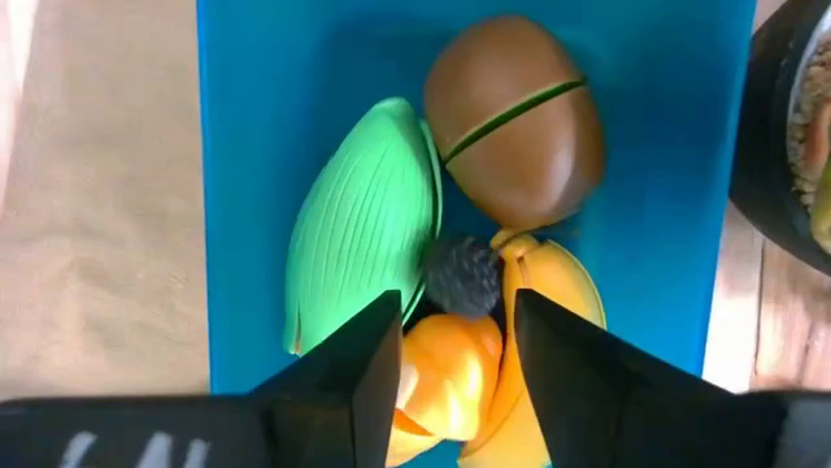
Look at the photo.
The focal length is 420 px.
From the camera's view, is the claim 'the brown kiwi at <516, 135> is not left of the green pepper at <365, 226>' mistaken? Answer in JSON.
Answer:
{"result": "no"}
Which direction, left or right, would the tupperware at <235, 156> need to go to end up on the other side of the green pepper at <365, 226> as seen by the camera? Answer in JSON.
Answer:
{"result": "right"}
Taking the top-left corner as the origin, which would have the minimum y pixel coordinate, the dark berry at <464, 276> or the tupperware at <235, 156>? Answer in JSON.
Answer:
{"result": "the tupperware"}
If pixel rows were numbered from the bottom of the photo upward, which of the tupperware at <235, 156> or the dark berry at <464, 276> would sit on a lower-numbered row? Answer in JSON.
Answer:
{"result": "the dark berry"}
If the tupperware at <235, 156> stays put and the brown kiwi at <516, 135> is nudged sideways toward it, is the brown kiwi at <516, 135> nudged left or right? Answer in JSON.
Answer:
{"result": "left"}
